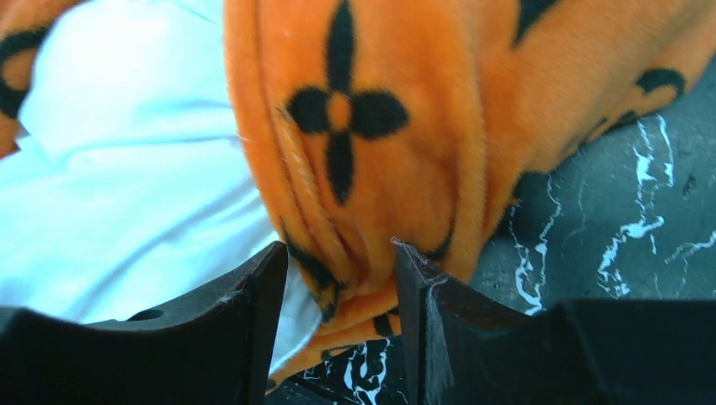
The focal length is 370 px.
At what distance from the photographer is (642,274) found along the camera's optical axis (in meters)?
0.231

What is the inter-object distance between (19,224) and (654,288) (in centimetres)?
33.2

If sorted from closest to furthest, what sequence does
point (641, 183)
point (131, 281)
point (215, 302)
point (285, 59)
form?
1. point (215, 302)
2. point (285, 59)
3. point (131, 281)
4. point (641, 183)

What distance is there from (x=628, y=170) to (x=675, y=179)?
0.079 ft

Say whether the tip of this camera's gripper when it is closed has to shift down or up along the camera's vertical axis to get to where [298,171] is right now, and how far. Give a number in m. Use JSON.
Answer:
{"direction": "up", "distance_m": 0.030}

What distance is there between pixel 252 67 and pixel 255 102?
0.012 metres

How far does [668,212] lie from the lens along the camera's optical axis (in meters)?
0.223

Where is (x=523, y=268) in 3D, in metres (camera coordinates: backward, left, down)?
(-0.265, -0.120, 0.045)

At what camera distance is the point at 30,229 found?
0.138m

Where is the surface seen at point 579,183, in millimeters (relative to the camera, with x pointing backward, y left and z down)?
(-246, -149, -15)

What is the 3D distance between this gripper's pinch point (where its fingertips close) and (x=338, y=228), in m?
0.009

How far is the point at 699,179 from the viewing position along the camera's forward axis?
0.707 ft

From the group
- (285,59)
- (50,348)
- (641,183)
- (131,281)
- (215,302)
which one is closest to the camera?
(50,348)

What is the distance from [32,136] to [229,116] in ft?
0.310

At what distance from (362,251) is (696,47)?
195 millimetres

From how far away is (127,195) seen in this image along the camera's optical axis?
138 millimetres

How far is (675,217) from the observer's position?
0.222 m

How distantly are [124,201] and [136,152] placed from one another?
0.76 inches

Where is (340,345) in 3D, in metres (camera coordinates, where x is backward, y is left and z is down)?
(-0.289, 0.014, 0.110)

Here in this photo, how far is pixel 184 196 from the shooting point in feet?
0.465

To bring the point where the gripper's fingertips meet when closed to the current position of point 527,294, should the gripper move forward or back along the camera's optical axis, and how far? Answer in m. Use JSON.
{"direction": "forward", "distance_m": 0.115}

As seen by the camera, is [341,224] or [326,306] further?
[326,306]

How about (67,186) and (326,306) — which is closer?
(67,186)

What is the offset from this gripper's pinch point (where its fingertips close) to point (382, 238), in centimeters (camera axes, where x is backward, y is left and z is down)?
(-0.2, -1.8, -0.4)

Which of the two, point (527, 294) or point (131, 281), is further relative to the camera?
point (527, 294)

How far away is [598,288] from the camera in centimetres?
24.3

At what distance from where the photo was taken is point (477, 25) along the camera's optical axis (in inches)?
4.47
